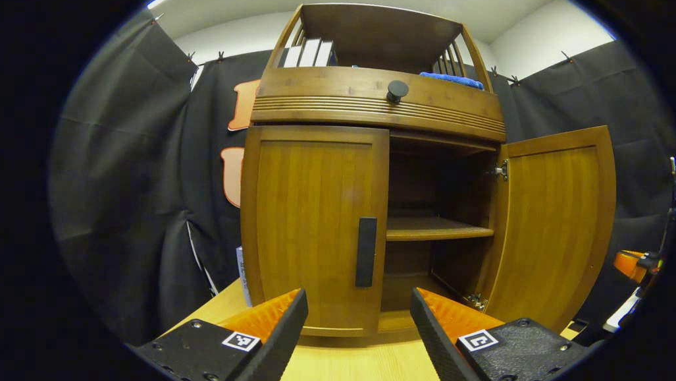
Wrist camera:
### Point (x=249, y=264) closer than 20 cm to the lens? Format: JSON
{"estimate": false}

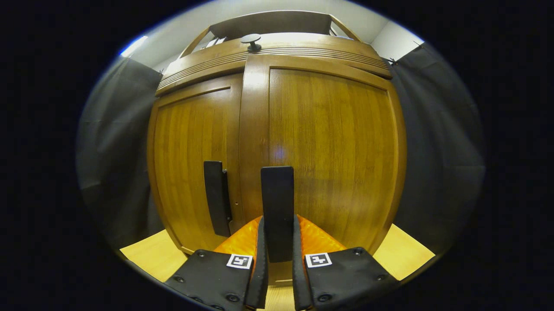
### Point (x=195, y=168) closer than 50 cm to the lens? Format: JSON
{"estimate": true}

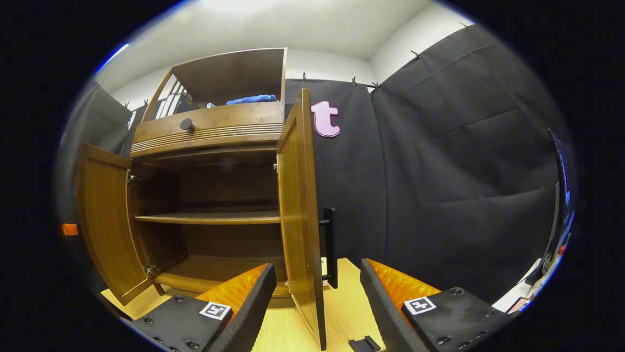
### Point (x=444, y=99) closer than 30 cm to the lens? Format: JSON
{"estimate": false}

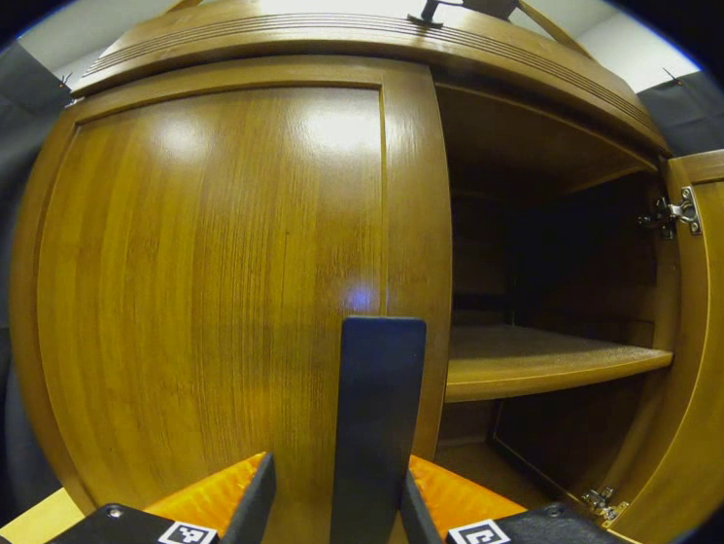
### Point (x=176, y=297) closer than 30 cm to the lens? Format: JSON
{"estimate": true}

